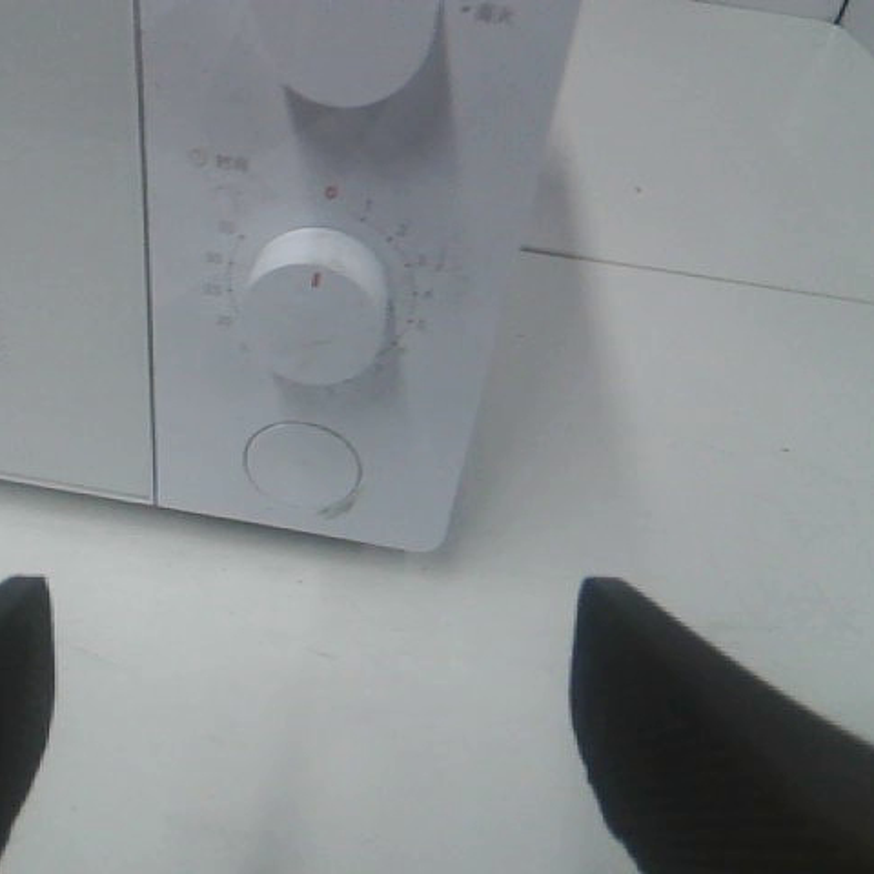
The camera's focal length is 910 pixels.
### whats closer to the camera the microwave @ x=161, y=254 or the round button @ x=303, y=465
the microwave

### Looking at the picture, what's the actual width of the round button @ x=303, y=465? I need it in cm.
3.6 cm

